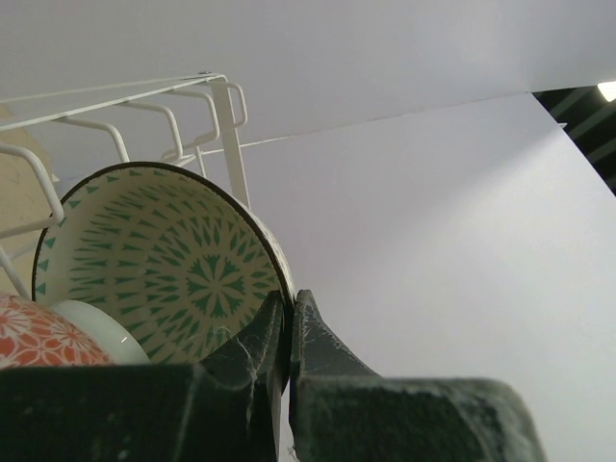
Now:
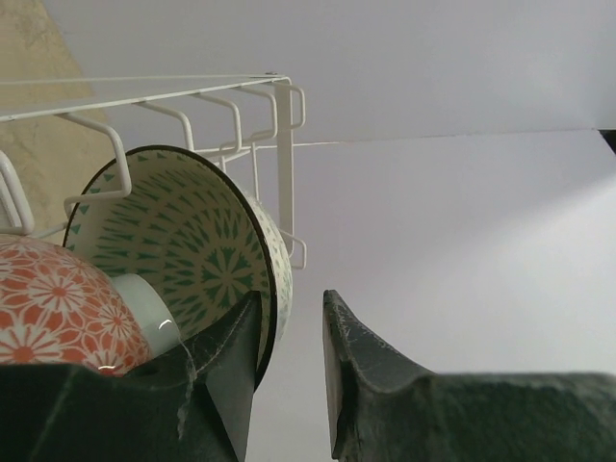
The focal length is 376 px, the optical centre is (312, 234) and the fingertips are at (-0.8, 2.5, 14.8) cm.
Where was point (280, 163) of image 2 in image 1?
[229, 166]
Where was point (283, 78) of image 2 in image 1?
[218, 76]
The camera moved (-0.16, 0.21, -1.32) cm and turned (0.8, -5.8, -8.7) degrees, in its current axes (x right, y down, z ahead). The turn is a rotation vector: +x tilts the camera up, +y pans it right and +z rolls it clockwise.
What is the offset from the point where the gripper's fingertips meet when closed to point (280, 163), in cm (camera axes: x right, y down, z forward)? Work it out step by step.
Match in image 1: (229, 166)
Lens distortion: small
Corrected for the turn = (229, 166) rotated by (-0.8, 5.8, 8.7) degrees = (279, 164)
Disparity in x = 279 - 280 = -1 px, too small to triangulate
Depth ≈ 31.0 cm
Right of the camera = (x - centre x) * depth / focal length = (280 - 312) * 31.0 / 376 = -2.6 cm
Down from the camera = (y - centre y) * depth / focal length = (163 - 234) * 31.0 / 376 = -5.9 cm
From the fingertips = (right, down, depth) - fingertips = (-2.6, -5.9, 31.0) - (-0.8, 2.5, 14.8) = (-1.8, -8.4, 16.2) cm
Between the fingers? no
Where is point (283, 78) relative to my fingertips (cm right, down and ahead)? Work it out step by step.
Match in image 1: (218, 76)
Lens distortion: small
Corrected for the turn = (218, 76) rotated by (-0.8, 5.8, 8.7) degrees = (282, 75)
Disparity in y = 75 - 78 = -3 px, too small to triangulate
Depth ≈ 26.5 cm
Right of the camera = (x - centre x) * depth / focal length = (283 - 312) * 26.5 / 376 = -2.0 cm
Down from the camera = (y - centre y) * depth / focal length = (78 - 234) * 26.5 / 376 = -11.0 cm
From the fingertips = (right, down, depth) - fingertips = (-2.0, -11.0, 26.5) - (-0.8, 2.5, 14.8) = (-1.2, -13.5, 11.7) cm
Between the fingers? no
